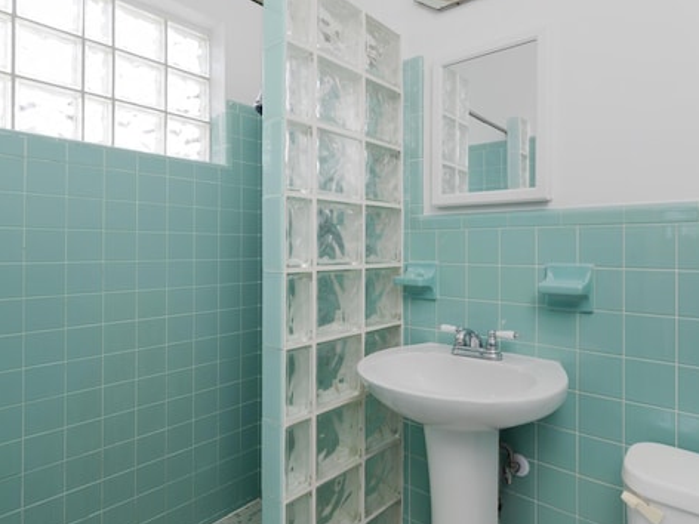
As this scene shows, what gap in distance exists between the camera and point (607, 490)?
43.0 inches

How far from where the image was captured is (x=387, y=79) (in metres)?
1.50

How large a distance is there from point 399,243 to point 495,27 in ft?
2.57

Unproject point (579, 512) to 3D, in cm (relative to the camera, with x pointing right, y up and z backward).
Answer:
(65, -71, -114)

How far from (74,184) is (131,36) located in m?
0.70

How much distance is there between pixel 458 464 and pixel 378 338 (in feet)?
1.65

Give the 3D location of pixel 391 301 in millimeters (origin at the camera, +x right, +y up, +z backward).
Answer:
(162, -144, -1545)

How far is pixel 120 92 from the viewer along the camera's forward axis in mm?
1726

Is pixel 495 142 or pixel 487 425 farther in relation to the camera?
pixel 495 142

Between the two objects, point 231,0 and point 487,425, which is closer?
point 487,425

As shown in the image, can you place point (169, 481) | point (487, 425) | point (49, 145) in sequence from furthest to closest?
point (169, 481)
point (49, 145)
point (487, 425)

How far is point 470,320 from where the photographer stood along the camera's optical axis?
1372 millimetres

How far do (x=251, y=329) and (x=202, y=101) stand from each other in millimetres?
1066

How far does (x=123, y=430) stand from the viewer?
1623 mm

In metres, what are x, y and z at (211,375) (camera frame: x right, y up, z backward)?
(-0.58, -0.49, -1.88)

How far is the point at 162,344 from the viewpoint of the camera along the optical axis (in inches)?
67.8

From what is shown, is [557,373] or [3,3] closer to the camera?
[557,373]

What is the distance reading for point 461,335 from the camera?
4.23 feet

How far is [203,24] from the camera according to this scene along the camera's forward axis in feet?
6.25

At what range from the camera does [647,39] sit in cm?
101

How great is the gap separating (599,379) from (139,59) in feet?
6.65

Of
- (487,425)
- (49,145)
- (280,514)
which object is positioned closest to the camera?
(487,425)

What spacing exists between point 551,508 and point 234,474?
4.48ft
